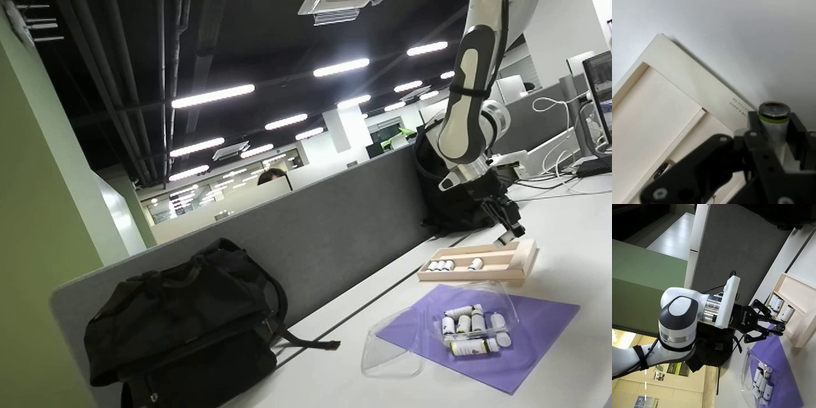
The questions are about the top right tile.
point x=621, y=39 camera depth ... 26.2 cm
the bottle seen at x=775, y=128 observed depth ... 14.9 cm
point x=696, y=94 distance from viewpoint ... 23.8 cm
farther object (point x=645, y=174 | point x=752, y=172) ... point x=645, y=174
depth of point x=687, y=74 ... 23.6 cm
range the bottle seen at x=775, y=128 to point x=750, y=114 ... 2.2 cm
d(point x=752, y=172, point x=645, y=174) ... 20.7 cm
